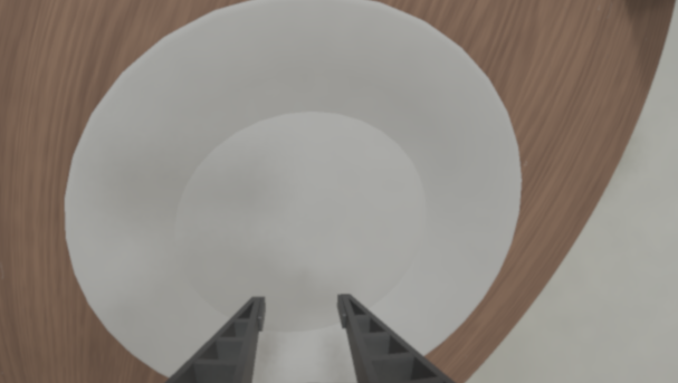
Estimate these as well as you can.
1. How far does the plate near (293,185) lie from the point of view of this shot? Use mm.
163 mm or so.
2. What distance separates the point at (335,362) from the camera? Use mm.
Close to 210 mm.
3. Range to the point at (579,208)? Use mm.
The point at (579,208) sits about 230 mm away.
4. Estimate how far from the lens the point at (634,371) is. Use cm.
About 34.9 cm.
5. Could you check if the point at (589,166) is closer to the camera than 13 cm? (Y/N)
N
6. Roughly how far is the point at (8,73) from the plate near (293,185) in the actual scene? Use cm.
Estimated: 14.4 cm.
